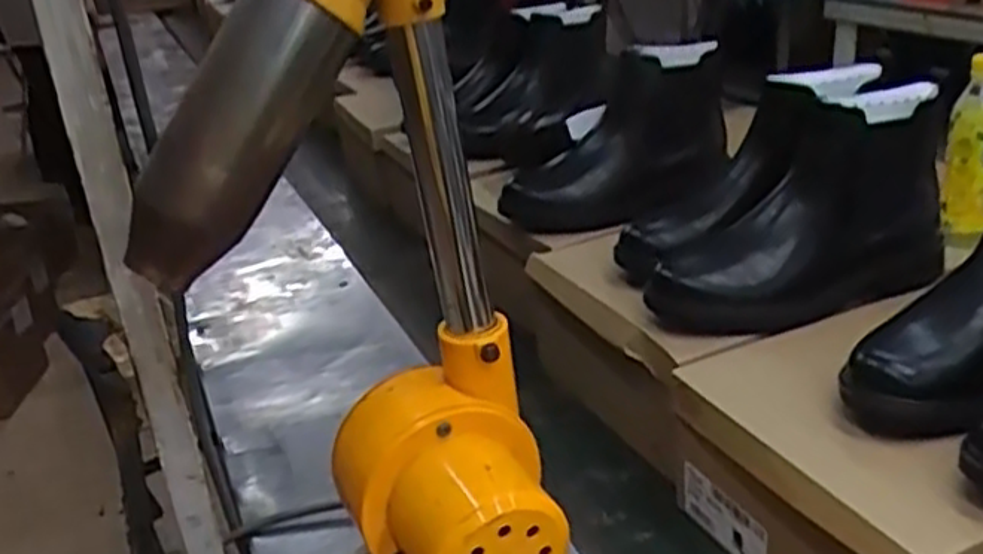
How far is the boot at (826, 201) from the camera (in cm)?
78.5
